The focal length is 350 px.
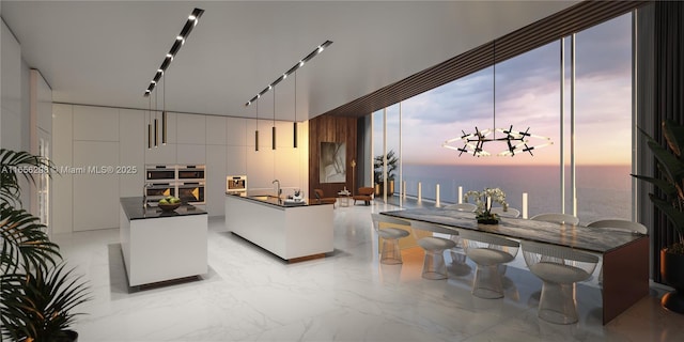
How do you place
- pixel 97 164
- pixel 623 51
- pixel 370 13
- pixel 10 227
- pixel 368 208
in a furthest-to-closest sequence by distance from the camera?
pixel 368 208, pixel 97 164, pixel 623 51, pixel 370 13, pixel 10 227

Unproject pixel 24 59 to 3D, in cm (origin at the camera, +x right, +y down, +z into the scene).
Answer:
(-428, -150, 466)

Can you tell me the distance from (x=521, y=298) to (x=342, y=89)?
14.8ft

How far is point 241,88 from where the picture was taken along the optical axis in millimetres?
6344

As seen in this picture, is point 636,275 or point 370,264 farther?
point 370,264

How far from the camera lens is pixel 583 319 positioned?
3.22m

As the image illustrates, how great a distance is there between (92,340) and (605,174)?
261 inches

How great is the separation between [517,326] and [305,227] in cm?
308

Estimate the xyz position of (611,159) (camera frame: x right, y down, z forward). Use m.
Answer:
(3.97, -0.17, 5.10)

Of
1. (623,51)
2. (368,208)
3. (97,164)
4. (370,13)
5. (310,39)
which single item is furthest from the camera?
(368,208)

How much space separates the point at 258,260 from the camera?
529 cm

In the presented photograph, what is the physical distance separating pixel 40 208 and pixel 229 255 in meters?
2.94

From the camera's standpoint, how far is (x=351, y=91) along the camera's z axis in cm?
675

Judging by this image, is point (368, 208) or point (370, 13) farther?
point (368, 208)

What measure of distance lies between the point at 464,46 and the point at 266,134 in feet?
22.9

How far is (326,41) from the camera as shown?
4.11 meters

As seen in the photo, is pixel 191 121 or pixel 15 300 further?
pixel 191 121

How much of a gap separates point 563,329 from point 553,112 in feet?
13.4

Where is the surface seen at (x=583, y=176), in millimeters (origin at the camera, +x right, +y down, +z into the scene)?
(3893, 95, 5598)

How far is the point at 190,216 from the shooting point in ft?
14.2

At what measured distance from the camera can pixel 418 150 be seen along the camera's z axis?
421 inches

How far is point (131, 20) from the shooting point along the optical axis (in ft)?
11.4

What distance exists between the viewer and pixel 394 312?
11.1 ft
